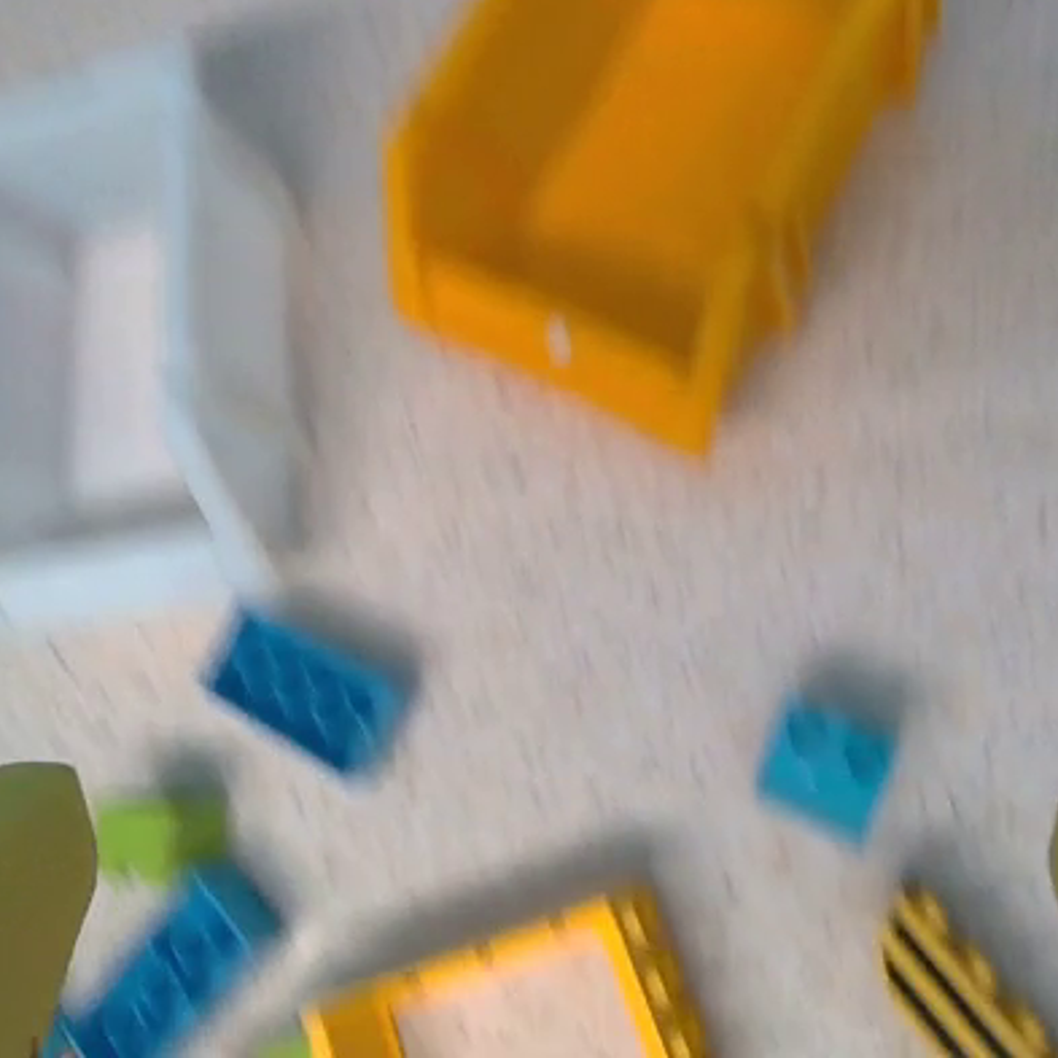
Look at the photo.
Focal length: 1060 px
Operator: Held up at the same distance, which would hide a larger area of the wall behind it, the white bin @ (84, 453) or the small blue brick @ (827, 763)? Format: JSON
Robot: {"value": "the white bin"}
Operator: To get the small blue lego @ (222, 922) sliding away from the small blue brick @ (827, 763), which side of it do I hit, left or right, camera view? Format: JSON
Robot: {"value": "right"}
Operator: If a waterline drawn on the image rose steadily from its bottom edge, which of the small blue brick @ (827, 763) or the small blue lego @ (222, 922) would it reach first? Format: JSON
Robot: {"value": "the small blue lego"}
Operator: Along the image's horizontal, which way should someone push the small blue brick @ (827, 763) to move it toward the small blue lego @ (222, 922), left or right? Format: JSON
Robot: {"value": "left"}
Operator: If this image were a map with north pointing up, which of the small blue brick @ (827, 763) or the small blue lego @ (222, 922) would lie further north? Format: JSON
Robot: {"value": "the small blue brick"}
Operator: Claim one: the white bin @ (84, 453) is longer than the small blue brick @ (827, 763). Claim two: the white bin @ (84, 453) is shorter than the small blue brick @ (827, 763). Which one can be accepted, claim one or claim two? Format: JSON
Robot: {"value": "claim one"}
